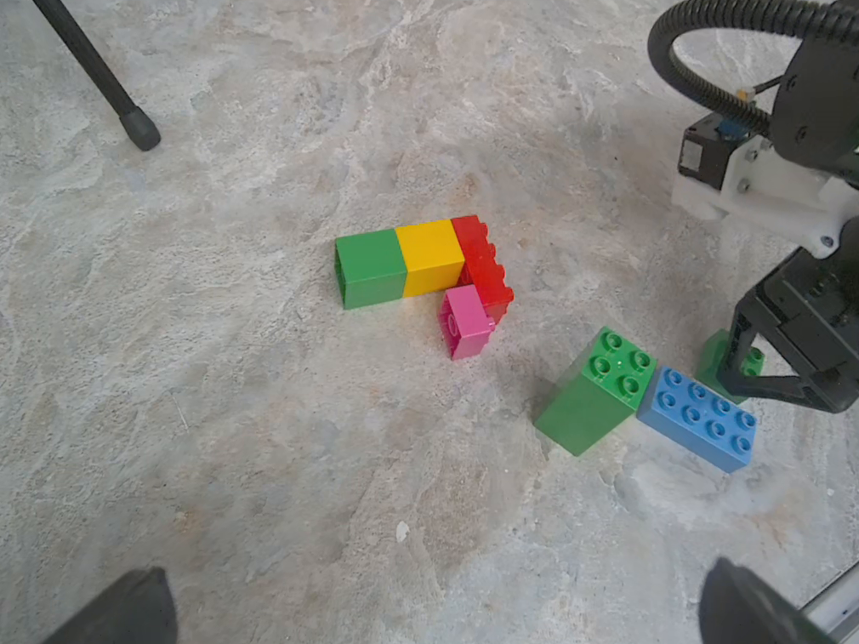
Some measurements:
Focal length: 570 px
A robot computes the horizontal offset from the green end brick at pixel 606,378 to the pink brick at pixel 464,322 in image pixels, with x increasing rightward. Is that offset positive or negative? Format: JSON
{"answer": "negative"}
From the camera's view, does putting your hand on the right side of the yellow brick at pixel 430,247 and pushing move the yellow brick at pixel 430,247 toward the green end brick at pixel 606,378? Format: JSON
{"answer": "no"}
